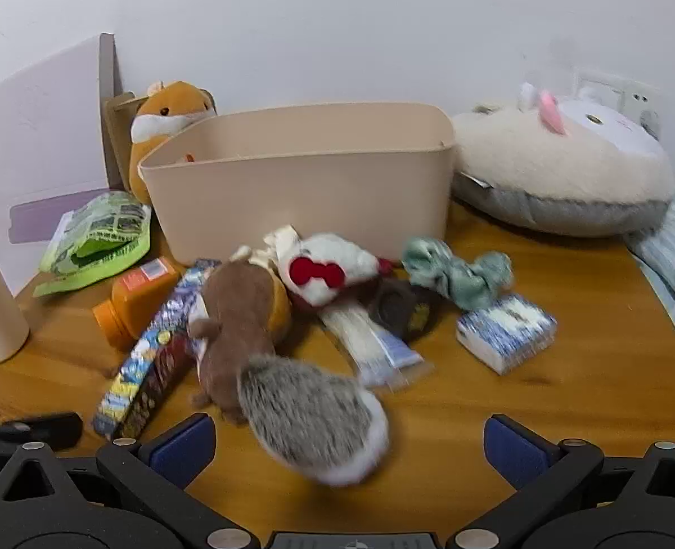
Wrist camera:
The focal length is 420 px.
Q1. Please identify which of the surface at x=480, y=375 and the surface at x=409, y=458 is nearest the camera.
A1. Between the surface at x=480, y=375 and the surface at x=409, y=458, the lens is nearest to the surface at x=409, y=458.

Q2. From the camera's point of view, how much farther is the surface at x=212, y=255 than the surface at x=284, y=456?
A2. Taking the surface at x=284, y=456 as the reference, the surface at x=212, y=255 is farther away by 19.7 cm.

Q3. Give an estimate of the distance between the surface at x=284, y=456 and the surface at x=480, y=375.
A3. The estimated distance from the surface at x=480, y=375 to the surface at x=284, y=456 is 15.0 cm.

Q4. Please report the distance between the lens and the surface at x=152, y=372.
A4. The distance between the lens and the surface at x=152, y=372 is 26.4 cm.

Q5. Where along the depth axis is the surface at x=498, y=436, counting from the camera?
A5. The distance between the lens and the surface at x=498, y=436 is 11.3 cm.

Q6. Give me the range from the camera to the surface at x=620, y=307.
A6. Measured from the camera, the surface at x=620, y=307 is 32.3 cm away.

